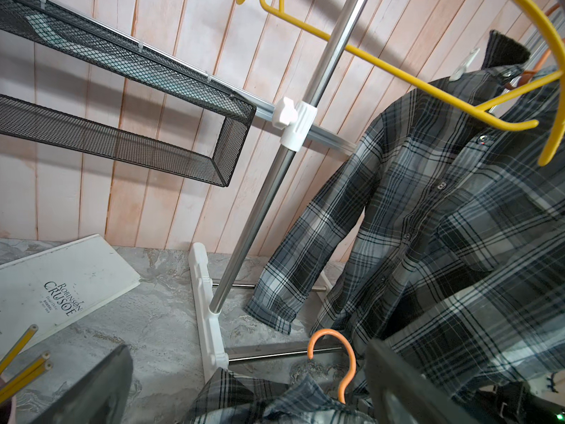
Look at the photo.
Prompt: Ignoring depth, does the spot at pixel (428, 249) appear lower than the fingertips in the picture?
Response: No

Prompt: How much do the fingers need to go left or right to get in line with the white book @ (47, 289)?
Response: Left: 33.2 centimeters

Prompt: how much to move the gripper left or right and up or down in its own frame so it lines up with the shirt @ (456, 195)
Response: Right: 31.7 centimeters, down: 4.7 centimeters

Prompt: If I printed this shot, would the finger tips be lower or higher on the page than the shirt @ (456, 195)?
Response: Lower

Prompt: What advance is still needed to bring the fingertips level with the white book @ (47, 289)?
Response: 23.6 centimeters

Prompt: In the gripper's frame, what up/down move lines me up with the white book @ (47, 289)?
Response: Down: 18.7 centimeters

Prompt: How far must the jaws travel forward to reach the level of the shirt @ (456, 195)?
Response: 27.4 centimeters

